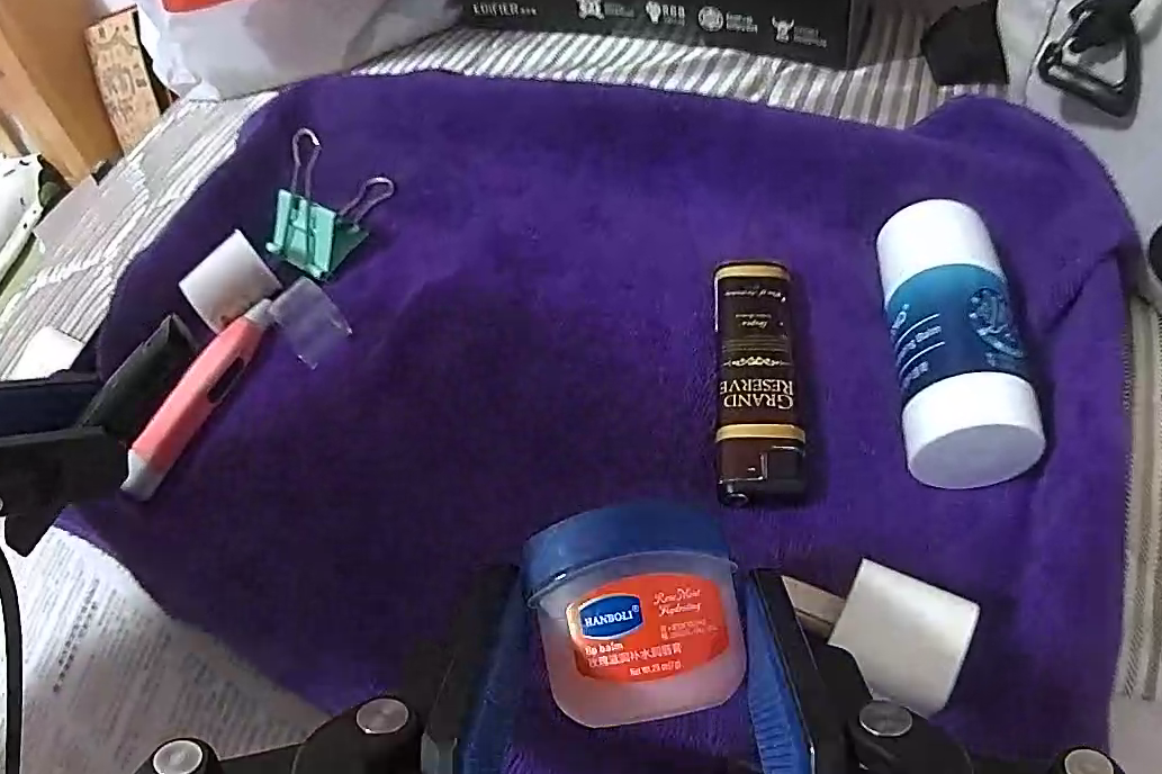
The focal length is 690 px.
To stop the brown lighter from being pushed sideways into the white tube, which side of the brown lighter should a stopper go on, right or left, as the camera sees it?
right
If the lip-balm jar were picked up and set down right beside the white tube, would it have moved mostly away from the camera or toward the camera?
away from the camera
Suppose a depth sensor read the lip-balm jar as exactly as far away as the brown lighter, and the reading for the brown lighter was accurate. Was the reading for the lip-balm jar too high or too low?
too high
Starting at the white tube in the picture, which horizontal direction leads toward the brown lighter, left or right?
left
